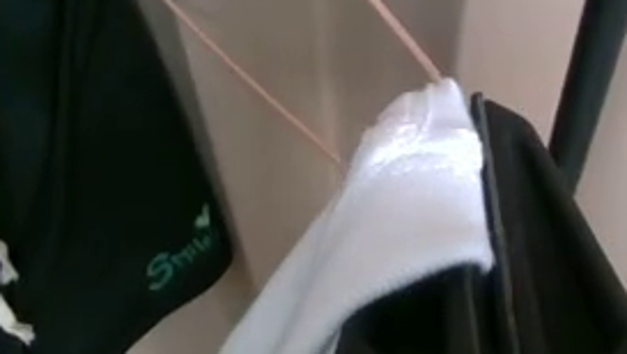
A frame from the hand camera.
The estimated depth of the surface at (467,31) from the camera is 0.531 metres.
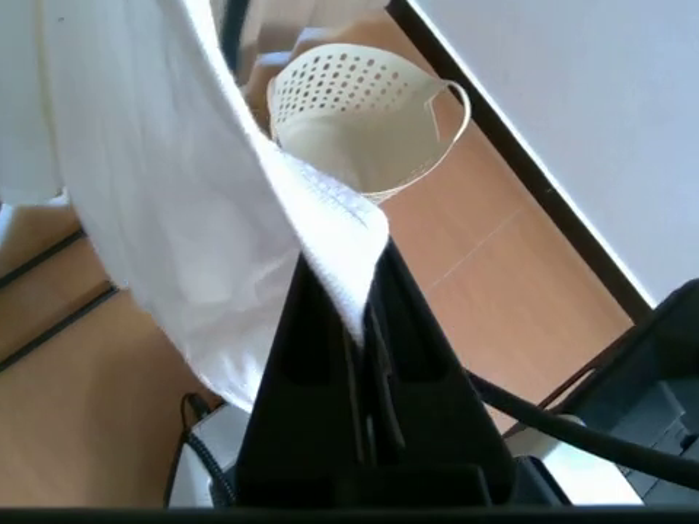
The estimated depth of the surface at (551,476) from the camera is 0.374 metres.
